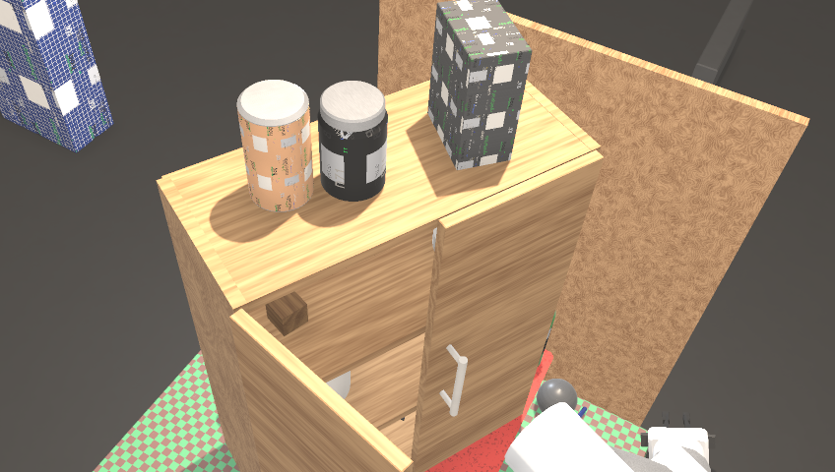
the cube at (288, 313) depth from viewpoint (feet): 3
deeper of the spot at pixel (687, 69) and the box at (477, 81): spot at pixel (687, 69)
the spot at pixel (264, 10) distance to camera (feet): 11
shallower of the spot at pixel (716, 369) and the can at (277, 145): can at (277, 145)
distance camera to the spot at pixel (565, 373) (feet): 6
real distance the cube at (288, 313) to the spot at pixel (687, 69) (feet): 9
the spot at pixel (143, 296) camera range (feet): 8
